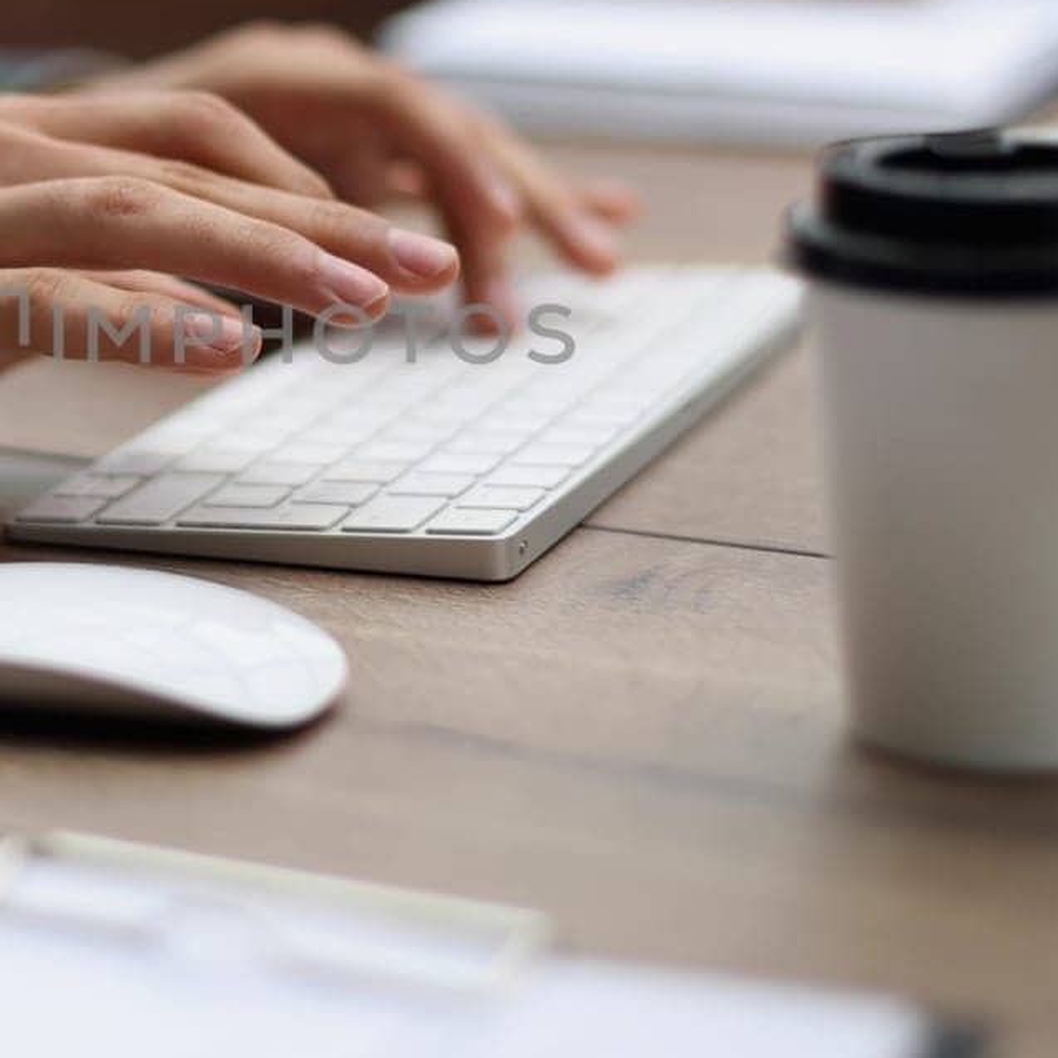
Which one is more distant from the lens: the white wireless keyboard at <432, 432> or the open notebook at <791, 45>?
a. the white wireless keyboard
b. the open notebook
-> b
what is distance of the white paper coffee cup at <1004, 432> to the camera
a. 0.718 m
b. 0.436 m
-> a
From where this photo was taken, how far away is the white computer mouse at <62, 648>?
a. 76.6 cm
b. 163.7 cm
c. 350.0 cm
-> a
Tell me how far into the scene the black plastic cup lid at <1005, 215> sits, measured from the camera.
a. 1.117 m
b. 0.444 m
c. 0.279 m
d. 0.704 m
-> d
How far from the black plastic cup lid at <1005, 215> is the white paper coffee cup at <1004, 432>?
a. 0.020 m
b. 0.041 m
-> b
